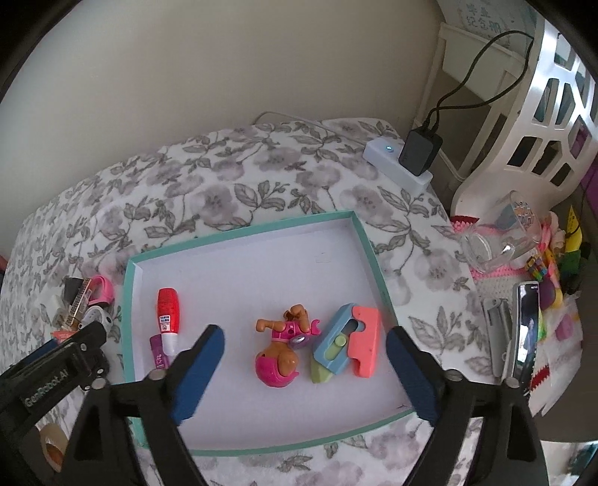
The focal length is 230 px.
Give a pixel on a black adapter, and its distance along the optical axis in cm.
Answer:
[407, 161], 28.7 cm

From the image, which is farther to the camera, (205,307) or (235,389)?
(205,307)

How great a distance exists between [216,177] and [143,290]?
19.9 centimetres

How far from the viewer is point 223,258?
26.1 cm

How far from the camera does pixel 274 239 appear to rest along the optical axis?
271mm

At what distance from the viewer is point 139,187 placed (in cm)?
32.5

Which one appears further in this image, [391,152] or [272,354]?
[391,152]

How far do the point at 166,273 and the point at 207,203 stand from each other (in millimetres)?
116

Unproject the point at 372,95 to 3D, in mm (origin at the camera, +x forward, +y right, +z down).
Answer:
(382, 149, -362)

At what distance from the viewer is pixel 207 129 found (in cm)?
40.0

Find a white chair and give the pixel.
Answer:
(531, 112)

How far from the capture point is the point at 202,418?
18.2 cm

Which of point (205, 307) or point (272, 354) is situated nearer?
point (272, 354)

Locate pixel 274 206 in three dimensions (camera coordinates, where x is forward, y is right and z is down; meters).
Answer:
(0.299, -0.038, -0.076)

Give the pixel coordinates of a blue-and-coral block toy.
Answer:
(346,346)

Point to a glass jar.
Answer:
(501,239)

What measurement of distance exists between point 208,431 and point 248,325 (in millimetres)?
129

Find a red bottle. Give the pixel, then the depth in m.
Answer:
(167,312), 0.212 m

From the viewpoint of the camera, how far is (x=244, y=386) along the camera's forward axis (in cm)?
20.1

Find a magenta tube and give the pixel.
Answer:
(159,353)

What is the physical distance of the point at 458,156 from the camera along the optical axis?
1.103ft

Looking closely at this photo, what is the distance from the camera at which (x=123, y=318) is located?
0.651ft

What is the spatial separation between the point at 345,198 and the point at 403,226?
0.088m
